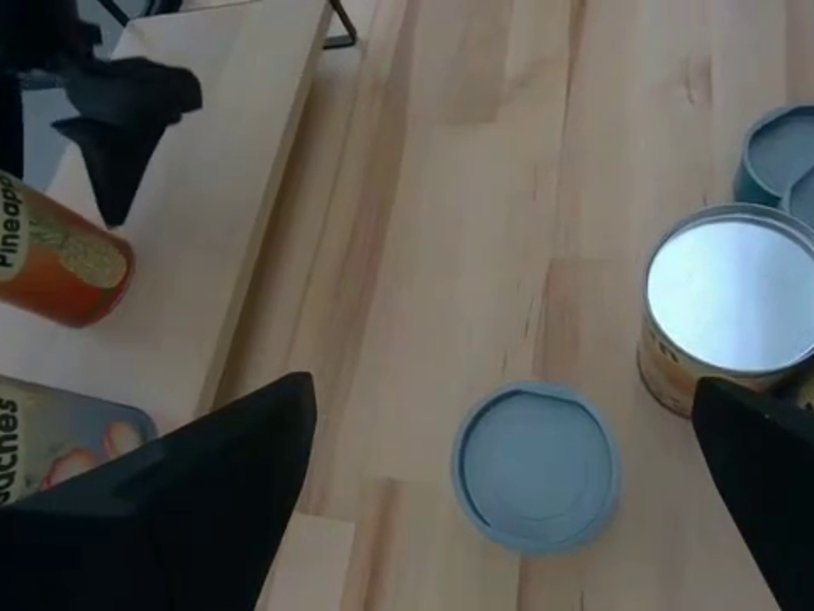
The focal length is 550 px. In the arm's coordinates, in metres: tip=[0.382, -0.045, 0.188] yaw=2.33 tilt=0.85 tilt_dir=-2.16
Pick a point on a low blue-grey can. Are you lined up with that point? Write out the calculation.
Low blue-grey can: at (535, 467)
Going straight down, the gripper lands at: (567, 496)
Offset right in the image ≈ -0.012 m
Offset up in the image ≈ 0.011 m
Image right, in the arm's axes = (cos(yaw), sin(yaw)) = (cos(2.33), sin(2.33)) = (-0.688, 0.725)
Image up, in the arm's axes = (-sin(yaw), cos(yaw)) = (-0.725, -0.688)
Move = offset right · image right + offset up · image up = -0.012 · (-0.688, 0.725) + 0.011 · (-0.725, -0.688) = (0.000, -0.016) m
Goal = tip + move = (0.382, -0.045) + (0.000, -0.016) = (0.382, -0.061) m
Length of the move = √(0.000² + (-0.016)²) = 0.016 m
Lined up (within 0.02 m)? 0.016 < 0.02, so yes
